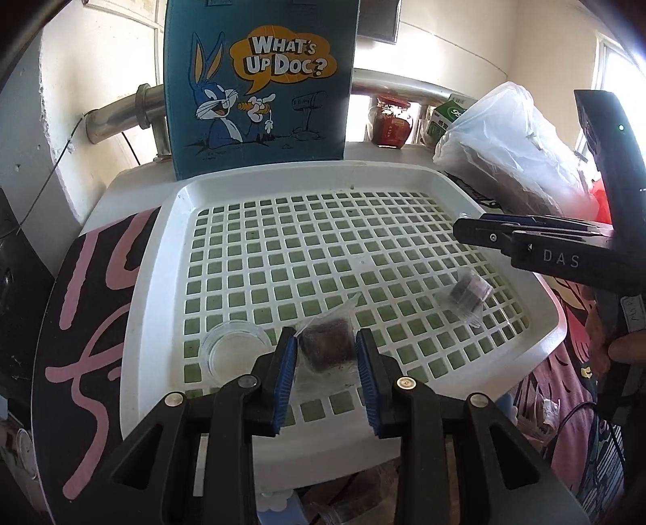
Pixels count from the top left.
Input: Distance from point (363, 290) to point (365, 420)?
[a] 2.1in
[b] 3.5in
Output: [b] 3.5in
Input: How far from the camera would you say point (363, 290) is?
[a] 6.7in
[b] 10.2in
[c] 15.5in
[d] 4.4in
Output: [a] 6.7in
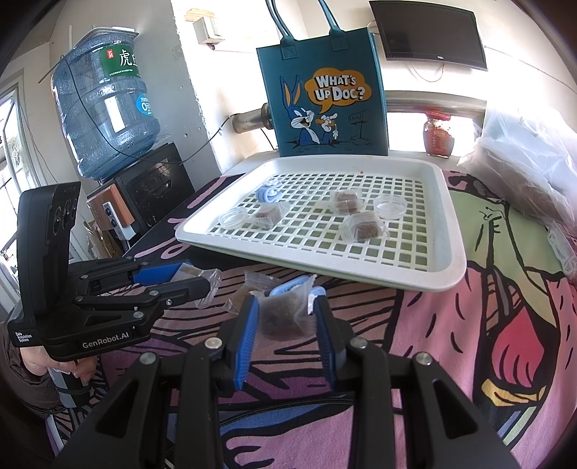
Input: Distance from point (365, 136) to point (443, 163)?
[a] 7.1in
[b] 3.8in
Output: [a] 7.1in
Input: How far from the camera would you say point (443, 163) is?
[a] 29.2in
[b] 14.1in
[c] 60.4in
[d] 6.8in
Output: [b] 14.1in
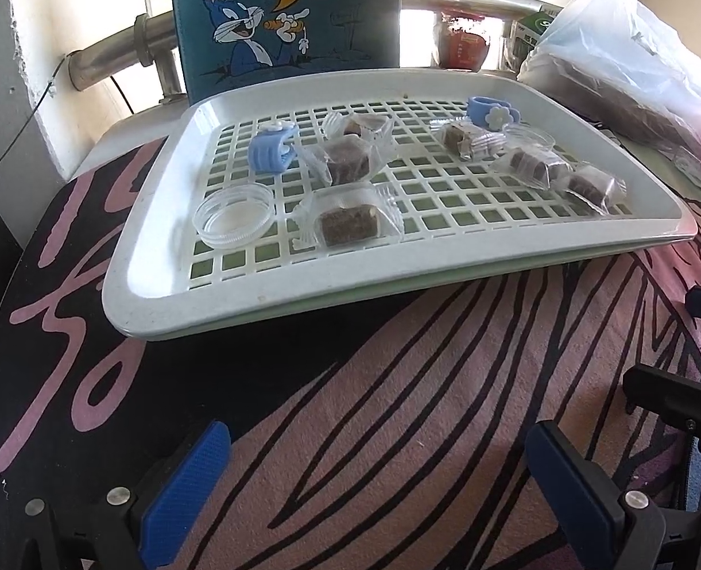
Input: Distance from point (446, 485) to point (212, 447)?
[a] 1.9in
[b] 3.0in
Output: [b] 3.0in
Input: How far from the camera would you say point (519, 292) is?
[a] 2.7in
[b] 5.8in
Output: [b] 5.8in
